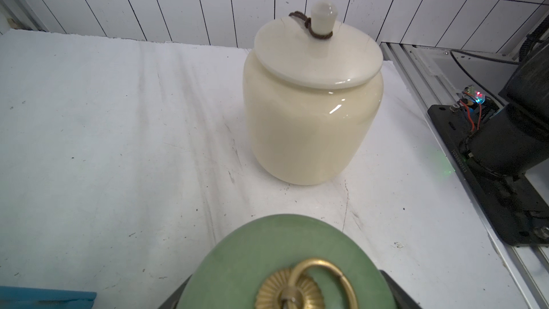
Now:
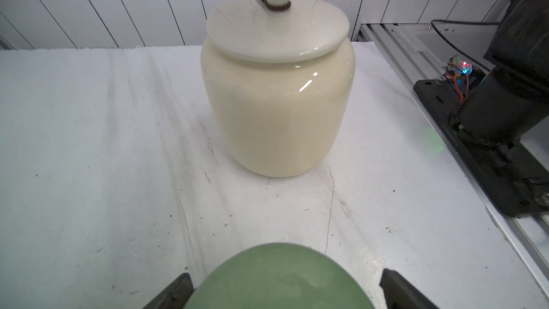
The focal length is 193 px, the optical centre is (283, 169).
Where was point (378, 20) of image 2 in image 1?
[397, 40]
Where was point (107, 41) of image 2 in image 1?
[136, 33]
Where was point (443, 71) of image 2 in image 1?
[457, 98]
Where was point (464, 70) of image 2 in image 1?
[477, 100]
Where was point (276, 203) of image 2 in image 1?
[294, 208]
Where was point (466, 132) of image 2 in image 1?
[475, 161]
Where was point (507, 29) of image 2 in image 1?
[523, 75]
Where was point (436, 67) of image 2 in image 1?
[451, 93]
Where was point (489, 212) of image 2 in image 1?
[490, 238]
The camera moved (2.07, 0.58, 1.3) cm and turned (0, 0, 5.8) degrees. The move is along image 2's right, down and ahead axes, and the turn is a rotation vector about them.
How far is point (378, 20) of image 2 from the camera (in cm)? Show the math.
Same point in image 1: (397, 40)
Lens distortion: small, but non-square pixels can throw off triangulation
Depth by eye ~ 39.9 cm
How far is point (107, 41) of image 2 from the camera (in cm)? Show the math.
Same point in image 1: (136, 33)
Lens distortion: small, but non-square pixels can throw off triangulation
Depth by eye ~ 35.5 cm
